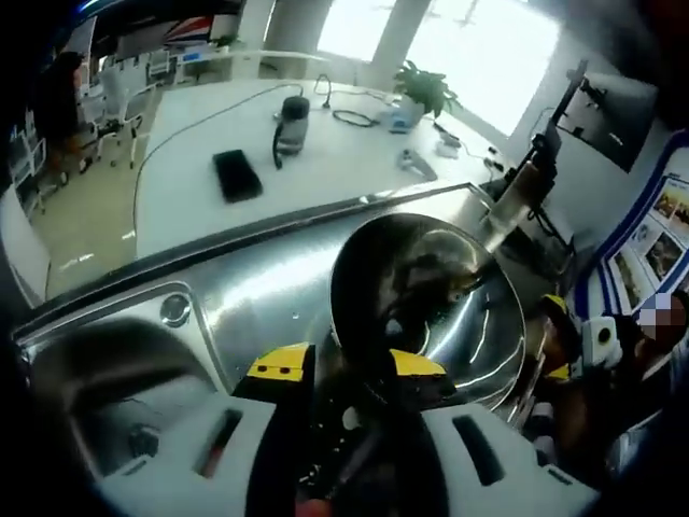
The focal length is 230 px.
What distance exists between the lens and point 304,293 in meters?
0.244

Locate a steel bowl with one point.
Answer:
[431,302]

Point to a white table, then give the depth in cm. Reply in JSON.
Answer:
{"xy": [183, 183], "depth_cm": 34.0}

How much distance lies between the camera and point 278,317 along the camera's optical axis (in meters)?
0.218

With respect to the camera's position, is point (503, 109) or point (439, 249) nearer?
point (439, 249)

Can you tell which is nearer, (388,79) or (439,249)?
(439,249)

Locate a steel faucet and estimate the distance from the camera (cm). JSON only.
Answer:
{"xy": [517, 194], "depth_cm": 40.7}

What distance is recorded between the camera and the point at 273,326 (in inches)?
8.27

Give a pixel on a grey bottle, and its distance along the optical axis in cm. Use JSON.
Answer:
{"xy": [291, 121], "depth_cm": 42.5}

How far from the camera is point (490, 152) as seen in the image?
1.330m

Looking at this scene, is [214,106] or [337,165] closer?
[337,165]

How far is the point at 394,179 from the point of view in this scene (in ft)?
1.828

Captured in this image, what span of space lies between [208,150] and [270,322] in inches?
17.67

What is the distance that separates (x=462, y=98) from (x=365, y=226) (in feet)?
9.689

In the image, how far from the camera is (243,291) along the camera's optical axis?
0.222 meters

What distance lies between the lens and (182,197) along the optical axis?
320mm

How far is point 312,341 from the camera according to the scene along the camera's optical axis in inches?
8.35

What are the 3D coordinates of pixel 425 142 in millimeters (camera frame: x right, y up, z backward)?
(315, 449, -870)

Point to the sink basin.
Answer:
[108, 377]

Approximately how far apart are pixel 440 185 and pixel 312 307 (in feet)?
1.368

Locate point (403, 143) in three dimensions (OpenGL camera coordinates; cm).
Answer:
(18.6, 37.9, -76.1)

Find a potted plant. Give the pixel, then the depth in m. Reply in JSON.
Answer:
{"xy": [425, 86], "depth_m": 0.893}

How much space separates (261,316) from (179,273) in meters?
0.112
